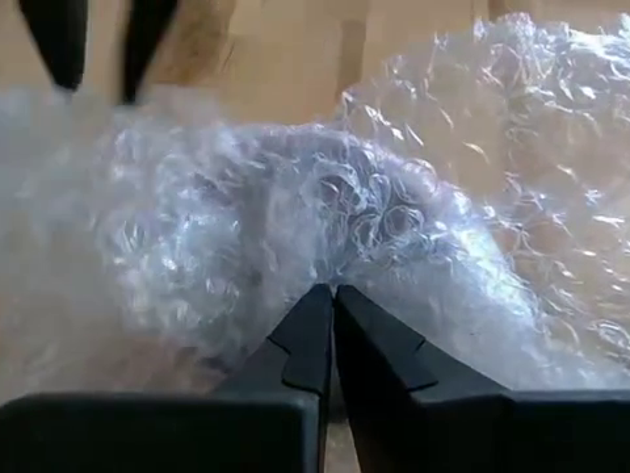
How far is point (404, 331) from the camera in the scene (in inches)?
3.10

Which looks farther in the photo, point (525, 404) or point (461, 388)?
point (461, 388)

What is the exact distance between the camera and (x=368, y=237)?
0.381ft

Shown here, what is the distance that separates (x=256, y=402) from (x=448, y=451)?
24 millimetres

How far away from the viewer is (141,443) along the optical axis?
1.32 inches

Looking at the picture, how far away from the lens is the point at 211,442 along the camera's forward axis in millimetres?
34

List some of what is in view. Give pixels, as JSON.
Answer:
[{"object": "wrap", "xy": [336, 268]}]

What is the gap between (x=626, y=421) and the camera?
3.5 centimetres

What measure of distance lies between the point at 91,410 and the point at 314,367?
37 millimetres

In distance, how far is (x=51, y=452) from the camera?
0.110ft

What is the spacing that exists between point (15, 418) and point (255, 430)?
0.019m

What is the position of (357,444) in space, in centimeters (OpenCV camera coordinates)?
(0.8, 4.0, 8.2)

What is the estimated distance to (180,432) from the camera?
0.033m

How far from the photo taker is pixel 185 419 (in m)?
0.033

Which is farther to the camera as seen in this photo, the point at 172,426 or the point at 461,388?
the point at 461,388

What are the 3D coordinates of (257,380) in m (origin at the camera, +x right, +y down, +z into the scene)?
(-0.008, 0.021, 0.061)
